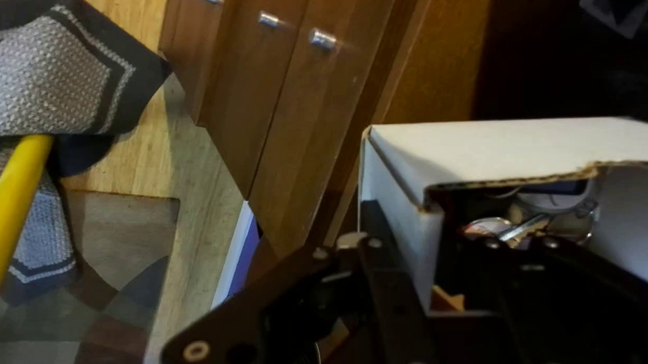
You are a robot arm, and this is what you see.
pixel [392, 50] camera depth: 256 mm
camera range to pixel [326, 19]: 315 mm
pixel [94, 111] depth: 1137 mm
